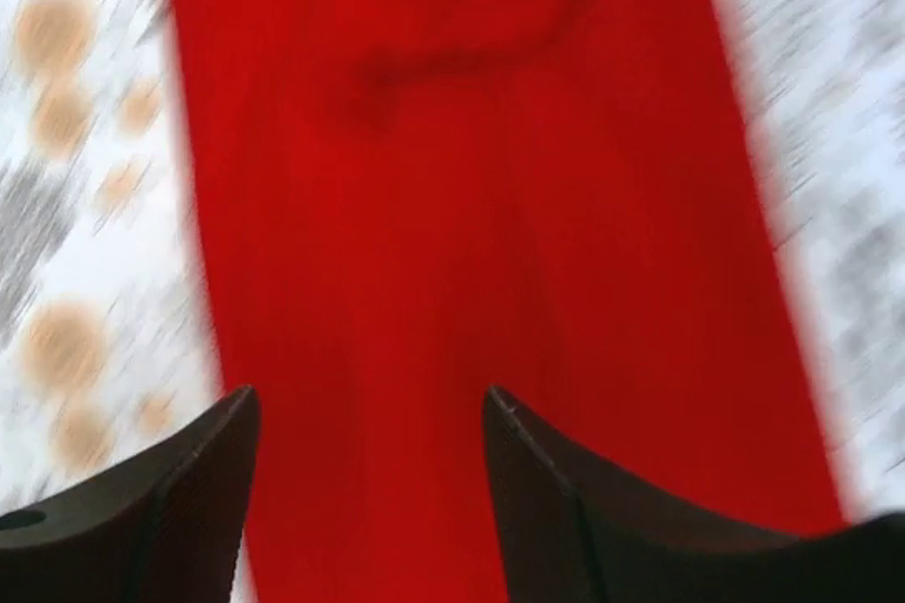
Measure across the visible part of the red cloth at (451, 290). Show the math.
Physical span ≈ 22.4 cm
Endpoints: (216, 329), (767, 240)
Span in pixels = √((767 - 216)² + (329 - 240)²) = 558 px
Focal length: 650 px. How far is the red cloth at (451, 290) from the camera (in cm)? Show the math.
Depth = focal length · physical span / span in pixels = 650 · 22.4 / 558 = 26.1 cm
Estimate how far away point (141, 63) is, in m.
0.289
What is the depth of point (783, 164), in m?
0.249
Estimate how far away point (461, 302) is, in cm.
26.0
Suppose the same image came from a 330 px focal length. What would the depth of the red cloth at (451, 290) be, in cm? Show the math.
Depth = focal length · physical span / span in pixels = 330 · 22.4 / 558 = 13.2 cm
